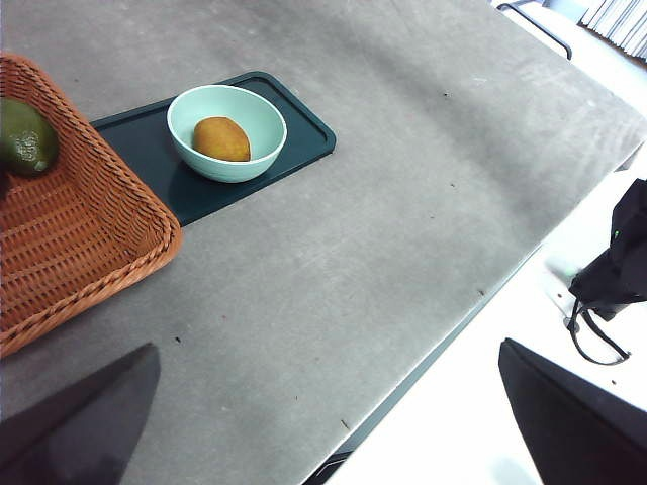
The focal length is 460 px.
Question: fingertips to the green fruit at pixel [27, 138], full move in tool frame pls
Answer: 26.7 cm left, 1.5 cm up, 30.6 cm forward

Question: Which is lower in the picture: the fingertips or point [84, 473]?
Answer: point [84, 473]

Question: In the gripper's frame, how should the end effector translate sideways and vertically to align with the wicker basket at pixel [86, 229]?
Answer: 22.4 cm left, 6.5 cm down

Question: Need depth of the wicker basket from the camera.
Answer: 42.1 cm

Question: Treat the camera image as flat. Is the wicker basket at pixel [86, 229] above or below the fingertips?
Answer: above

